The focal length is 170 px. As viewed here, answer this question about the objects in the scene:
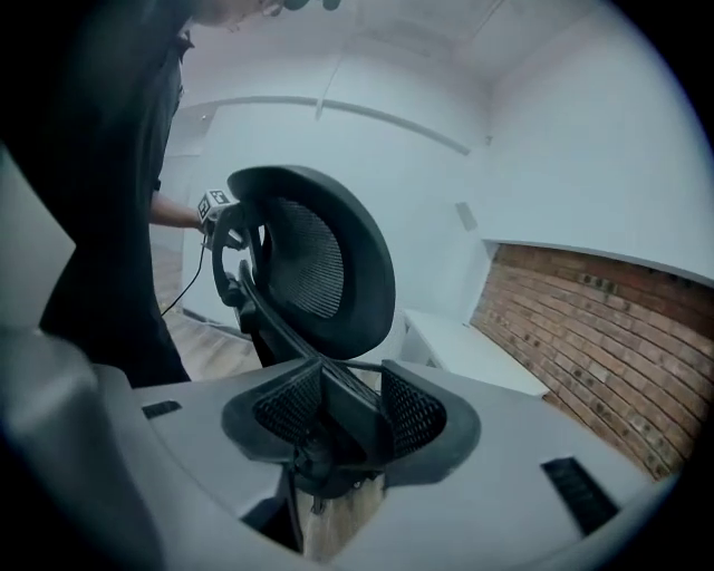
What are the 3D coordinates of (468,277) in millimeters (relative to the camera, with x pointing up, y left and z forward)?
(25, -934, 1236)

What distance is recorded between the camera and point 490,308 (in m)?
1.06

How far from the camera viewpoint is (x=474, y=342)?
882mm

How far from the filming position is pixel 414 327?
969mm

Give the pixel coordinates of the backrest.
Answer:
[312,279]

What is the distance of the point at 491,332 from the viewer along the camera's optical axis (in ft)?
3.24

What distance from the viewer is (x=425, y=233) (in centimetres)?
126.6

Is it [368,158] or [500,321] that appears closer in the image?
[500,321]

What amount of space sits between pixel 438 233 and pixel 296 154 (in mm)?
1294

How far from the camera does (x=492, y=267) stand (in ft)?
3.70

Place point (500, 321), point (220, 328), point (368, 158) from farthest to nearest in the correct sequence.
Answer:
point (220, 328) > point (368, 158) > point (500, 321)

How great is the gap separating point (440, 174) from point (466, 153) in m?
0.38

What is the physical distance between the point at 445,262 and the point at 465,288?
10.74 inches

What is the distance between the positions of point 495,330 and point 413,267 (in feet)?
2.57

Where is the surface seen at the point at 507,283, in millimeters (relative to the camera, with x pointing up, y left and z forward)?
(-26, -1077, 954)

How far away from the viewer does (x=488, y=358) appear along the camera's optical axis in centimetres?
71.6

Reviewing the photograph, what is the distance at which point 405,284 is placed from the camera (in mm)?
1362

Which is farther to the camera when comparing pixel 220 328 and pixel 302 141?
pixel 220 328
